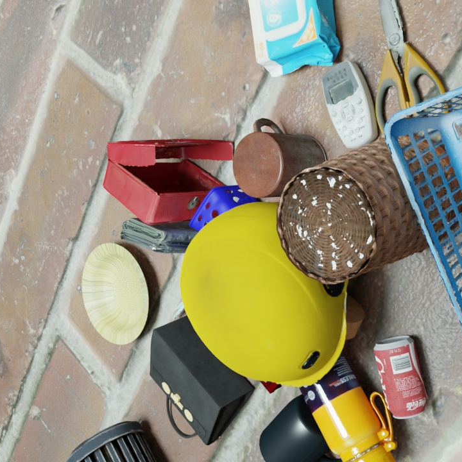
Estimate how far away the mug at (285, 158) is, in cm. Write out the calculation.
Endpoints: (242, 190), (312, 136)
Actual size ~ 12.3 cm
Size in pixels = sqrt((312 - 242)**2 + (190 - 136)**2) = 88 px
Focal length ~ 590 px
Depth = focal length * actual size / size in pixels = 590 * 12.3 / 88 = 82.5 cm
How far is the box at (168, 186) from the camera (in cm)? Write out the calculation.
Endpoints: (102, 183), (223, 183)
Actual size ~ 18.4 cm
Size in pixels = 223 - 102 = 121 px
Depth = focal length * actual size / size in pixels = 590 * 18.4 / 121 = 89.7 cm
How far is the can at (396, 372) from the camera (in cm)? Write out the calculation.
Endpoints: (390, 337), (409, 418)
Actual size ~ 10.8 cm
Size in pixels = sqrt((409 - 390)**2 + (418 - 337)**2) = 83 px
Depth = focal length * actual size / size in pixels = 590 * 10.8 / 83 = 76.8 cm
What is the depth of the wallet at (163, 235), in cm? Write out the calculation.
Endpoints: (120, 233), (193, 237)
Actual size ~ 11.6 cm
Size in pixels = sqrt((193 - 120)**2 + (237 - 233)**2) = 73 px
Depth = focal length * actual size / size in pixels = 590 * 11.6 / 73 = 93.8 cm
